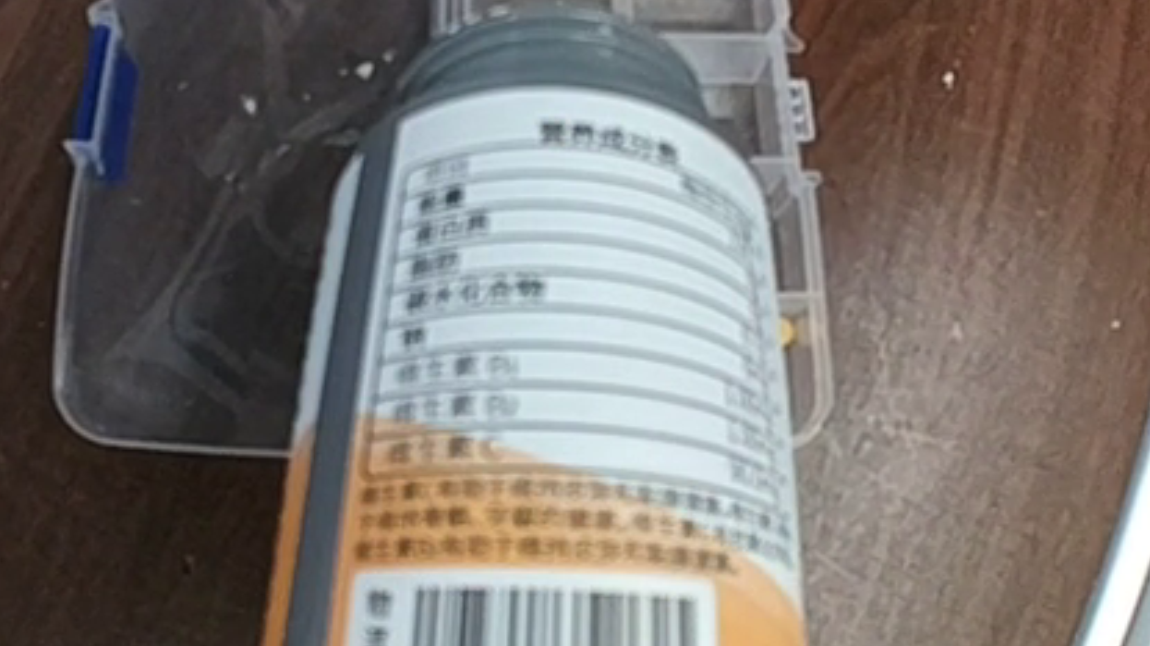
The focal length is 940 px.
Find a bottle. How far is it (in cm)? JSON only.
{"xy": [538, 639], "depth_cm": 6.1}
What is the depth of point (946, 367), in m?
0.172
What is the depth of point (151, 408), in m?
0.167
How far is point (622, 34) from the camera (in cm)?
9.7
